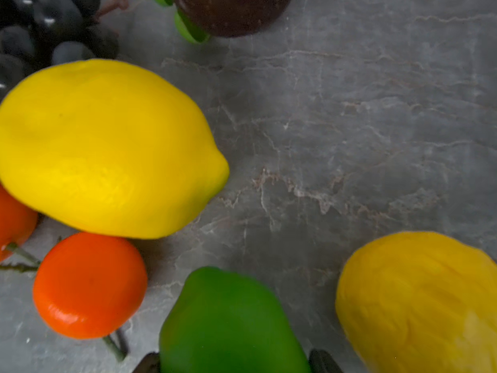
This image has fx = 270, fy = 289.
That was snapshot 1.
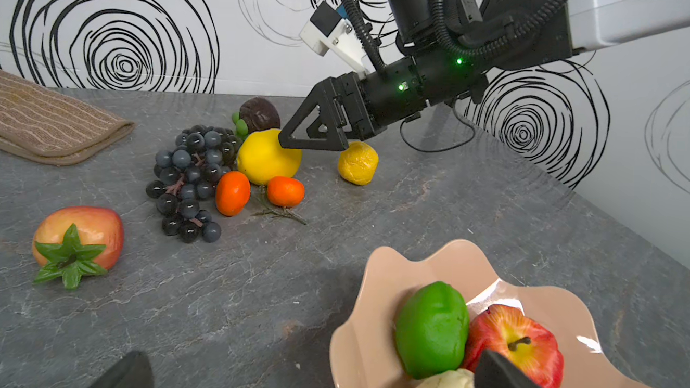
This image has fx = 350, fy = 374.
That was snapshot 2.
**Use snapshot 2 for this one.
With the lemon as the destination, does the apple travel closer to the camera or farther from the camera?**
farther

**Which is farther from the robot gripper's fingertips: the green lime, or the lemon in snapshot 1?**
the lemon

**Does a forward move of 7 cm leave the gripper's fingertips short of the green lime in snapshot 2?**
yes

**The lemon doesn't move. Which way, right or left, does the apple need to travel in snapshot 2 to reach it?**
left

